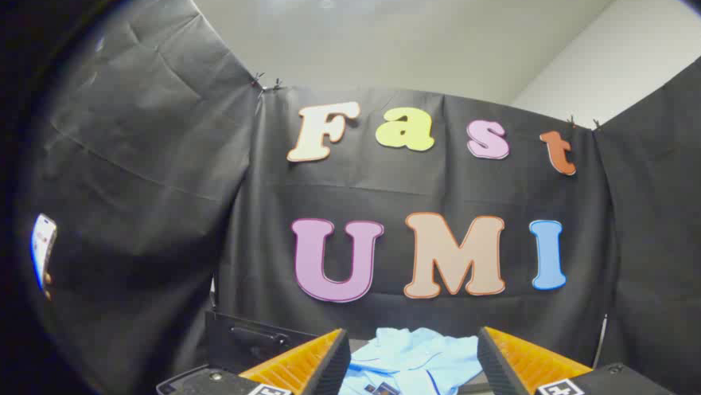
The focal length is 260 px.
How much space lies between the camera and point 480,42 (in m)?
1.58

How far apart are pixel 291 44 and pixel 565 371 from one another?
2311 millimetres

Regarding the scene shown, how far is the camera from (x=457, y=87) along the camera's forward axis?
2.11 meters

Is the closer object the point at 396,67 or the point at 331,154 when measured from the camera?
the point at 331,154

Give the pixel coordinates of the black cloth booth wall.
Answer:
(142,187)

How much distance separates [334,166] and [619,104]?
1547mm

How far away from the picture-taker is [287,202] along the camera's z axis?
0.92 m

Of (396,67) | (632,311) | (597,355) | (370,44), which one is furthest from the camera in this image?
(396,67)

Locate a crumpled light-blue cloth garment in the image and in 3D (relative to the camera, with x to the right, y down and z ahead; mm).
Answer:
(409,379), at (55, 256, 241)

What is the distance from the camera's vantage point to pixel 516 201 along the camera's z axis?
0.77 meters

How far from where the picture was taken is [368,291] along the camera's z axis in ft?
2.43

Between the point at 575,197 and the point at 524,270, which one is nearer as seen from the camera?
the point at 524,270

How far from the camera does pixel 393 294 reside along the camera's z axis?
715 millimetres

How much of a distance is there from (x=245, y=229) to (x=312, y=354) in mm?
849

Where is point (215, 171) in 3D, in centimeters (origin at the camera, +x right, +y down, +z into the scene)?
(-49.1, -11.4, 84.1)

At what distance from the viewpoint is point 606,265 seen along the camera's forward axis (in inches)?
23.39

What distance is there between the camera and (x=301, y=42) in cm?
170.6

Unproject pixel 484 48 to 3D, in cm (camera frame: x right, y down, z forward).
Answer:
(97.8, -148.0, 163.6)

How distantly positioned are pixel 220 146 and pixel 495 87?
7.683 feet
